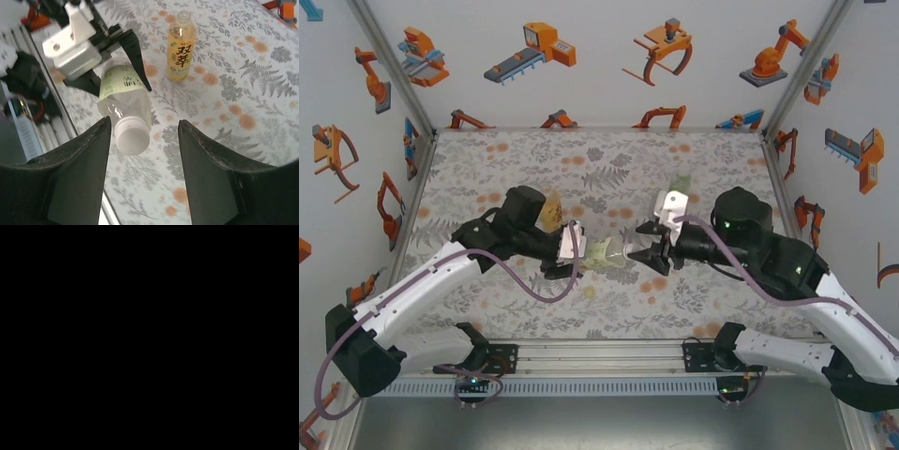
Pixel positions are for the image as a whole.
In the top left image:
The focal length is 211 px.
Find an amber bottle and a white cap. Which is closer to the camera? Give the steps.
Amber bottle: pixel (182, 48), depth: about 45.7 cm
White cap: pixel (131, 134), depth: about 17.7 cm
Depths: 17.7 < 45.7
Closer: white cap
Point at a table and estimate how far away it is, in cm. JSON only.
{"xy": [252, 75], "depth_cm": 58.1}
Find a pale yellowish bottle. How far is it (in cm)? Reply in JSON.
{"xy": [122, 88], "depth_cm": 21.7}
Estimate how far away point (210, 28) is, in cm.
67.5
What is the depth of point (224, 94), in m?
0.56
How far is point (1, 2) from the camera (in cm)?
66.0
